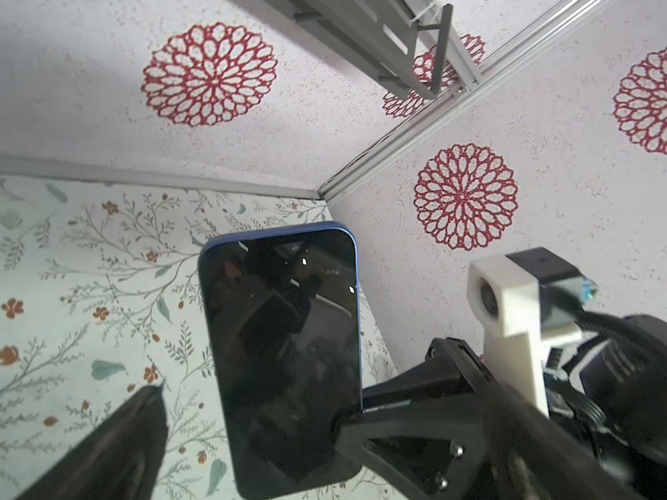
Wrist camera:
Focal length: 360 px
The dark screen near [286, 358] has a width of 6.5 cm.
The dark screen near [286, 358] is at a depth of 16.0 cm.
